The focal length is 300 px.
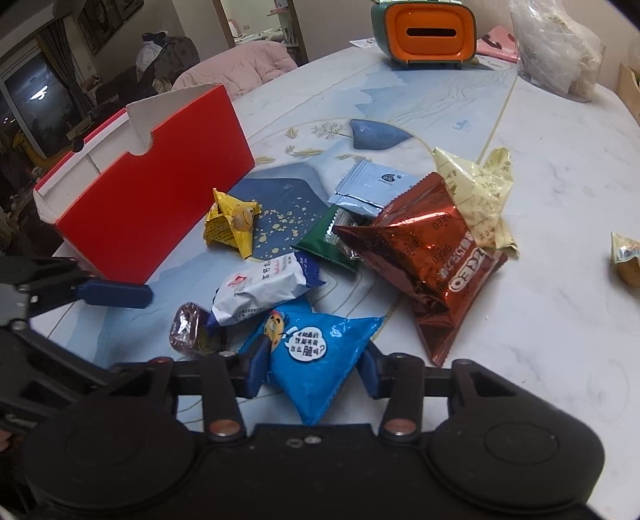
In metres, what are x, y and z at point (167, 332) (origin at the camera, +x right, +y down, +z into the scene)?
(-0.116, 0.047, 0.212)

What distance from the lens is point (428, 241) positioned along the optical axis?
5.62 inches

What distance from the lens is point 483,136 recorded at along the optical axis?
283 mm

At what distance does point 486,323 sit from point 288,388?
129mm

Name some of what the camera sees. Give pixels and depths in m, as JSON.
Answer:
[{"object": "tabletop", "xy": [560, 199], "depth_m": 0.205}, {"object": "blue snack packet", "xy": [320, 360], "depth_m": 0.120}]

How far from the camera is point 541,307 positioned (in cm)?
15.8

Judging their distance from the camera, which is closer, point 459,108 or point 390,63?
point 459,108

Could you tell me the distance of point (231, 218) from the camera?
22.2cm

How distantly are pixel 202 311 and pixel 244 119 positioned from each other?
14.74 inches

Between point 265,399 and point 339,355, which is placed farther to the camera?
point 265,399

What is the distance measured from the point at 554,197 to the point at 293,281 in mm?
257

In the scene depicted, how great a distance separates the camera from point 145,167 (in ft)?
0.703

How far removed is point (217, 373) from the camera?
8.2cm

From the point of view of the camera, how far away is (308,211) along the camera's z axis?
10.15 inches

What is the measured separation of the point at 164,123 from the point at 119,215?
88mm

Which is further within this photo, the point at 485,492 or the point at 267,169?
the point at 267,169

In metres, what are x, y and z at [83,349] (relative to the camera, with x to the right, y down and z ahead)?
(-0.226, 0.075, 0.219)

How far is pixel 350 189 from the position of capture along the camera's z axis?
0.703 feet
